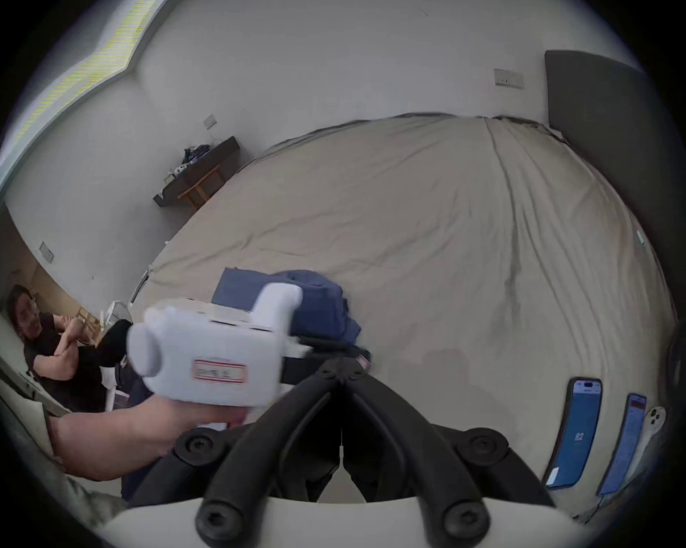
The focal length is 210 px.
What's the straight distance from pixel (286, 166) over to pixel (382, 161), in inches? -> 19.4 in
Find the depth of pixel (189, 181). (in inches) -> 45.1 in
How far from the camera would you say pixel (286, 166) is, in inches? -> 33.6 in
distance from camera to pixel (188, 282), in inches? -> 20.0 in
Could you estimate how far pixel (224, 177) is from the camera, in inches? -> 60.4 in
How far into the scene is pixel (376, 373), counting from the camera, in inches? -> 9.2 in
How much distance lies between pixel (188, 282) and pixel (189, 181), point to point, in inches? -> 45.5 in
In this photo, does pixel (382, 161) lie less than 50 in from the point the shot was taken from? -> yes
